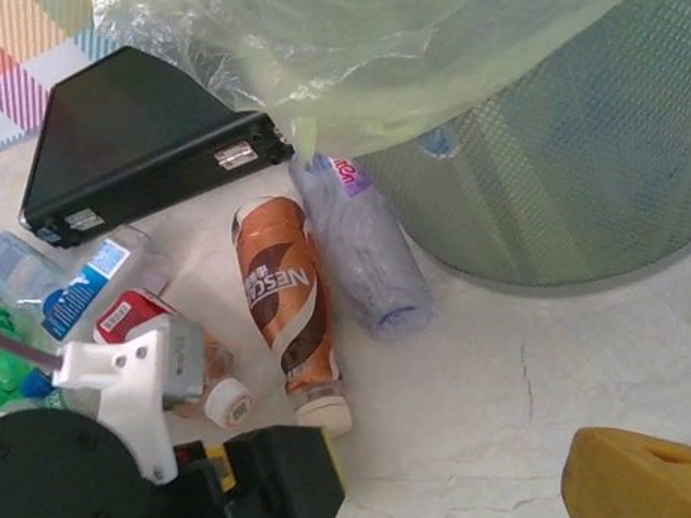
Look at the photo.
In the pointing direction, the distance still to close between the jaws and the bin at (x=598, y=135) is 14.7 centimeters.
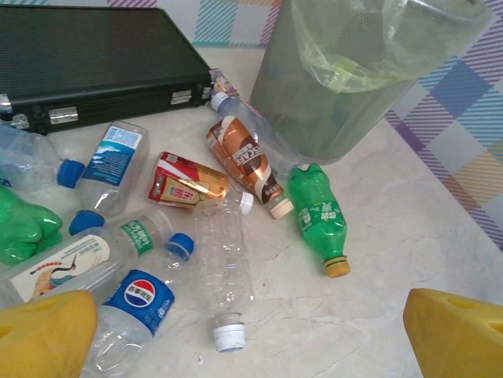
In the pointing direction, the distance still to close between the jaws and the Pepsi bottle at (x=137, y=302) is 13.4 centimeters.
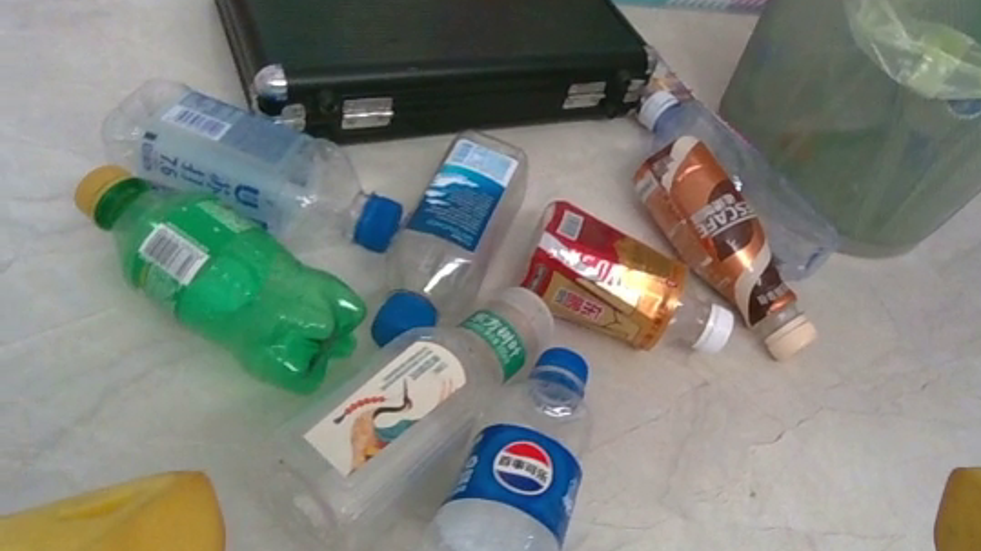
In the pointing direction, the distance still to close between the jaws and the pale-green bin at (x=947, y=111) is 37.6 centimeters.
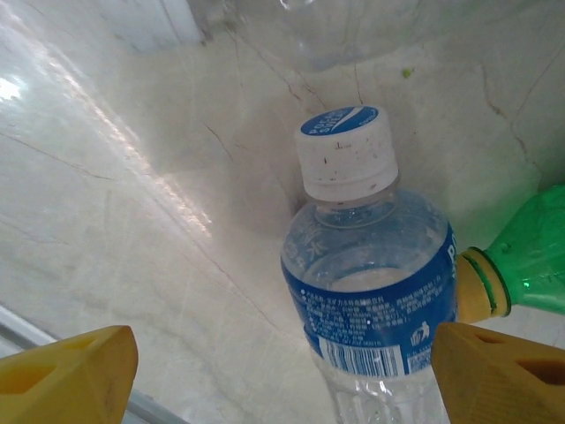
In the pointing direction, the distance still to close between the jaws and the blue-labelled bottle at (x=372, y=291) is 1.5 centimeters.
